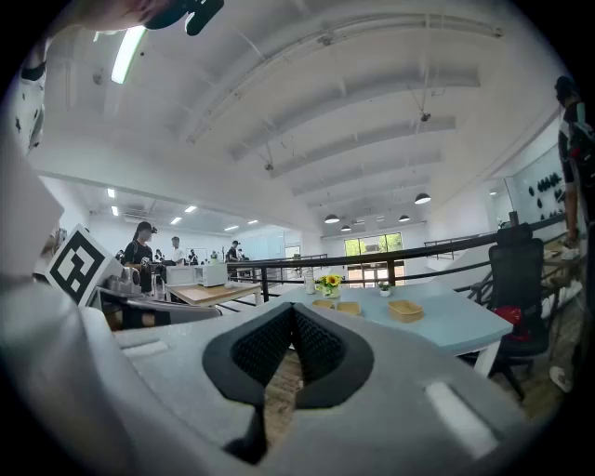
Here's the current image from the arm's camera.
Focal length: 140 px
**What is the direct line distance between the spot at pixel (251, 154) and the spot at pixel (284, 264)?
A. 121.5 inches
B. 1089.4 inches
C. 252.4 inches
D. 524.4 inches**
A

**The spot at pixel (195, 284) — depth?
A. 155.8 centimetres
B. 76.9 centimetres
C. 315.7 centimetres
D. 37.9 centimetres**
A

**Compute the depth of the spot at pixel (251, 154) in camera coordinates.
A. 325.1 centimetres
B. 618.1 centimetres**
A

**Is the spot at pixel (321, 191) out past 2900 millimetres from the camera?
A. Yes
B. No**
A

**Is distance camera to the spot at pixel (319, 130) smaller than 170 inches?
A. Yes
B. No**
A

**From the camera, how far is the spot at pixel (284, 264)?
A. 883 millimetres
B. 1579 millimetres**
B

